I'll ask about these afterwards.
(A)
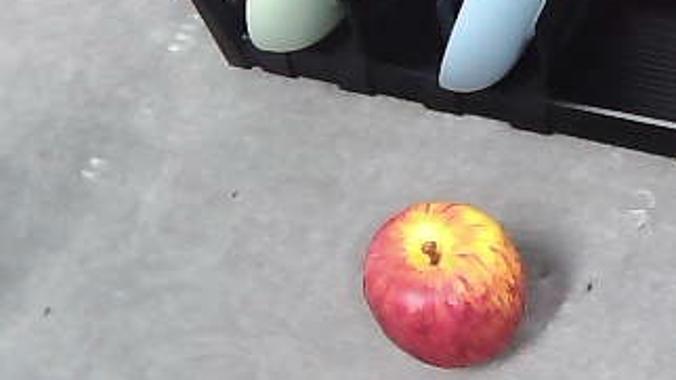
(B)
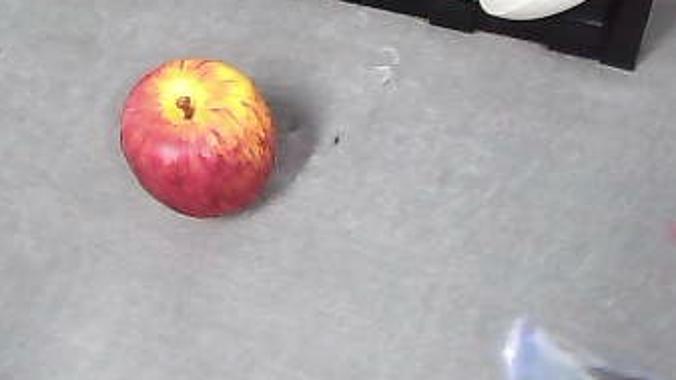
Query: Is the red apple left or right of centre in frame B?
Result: left
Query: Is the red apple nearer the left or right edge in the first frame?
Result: right
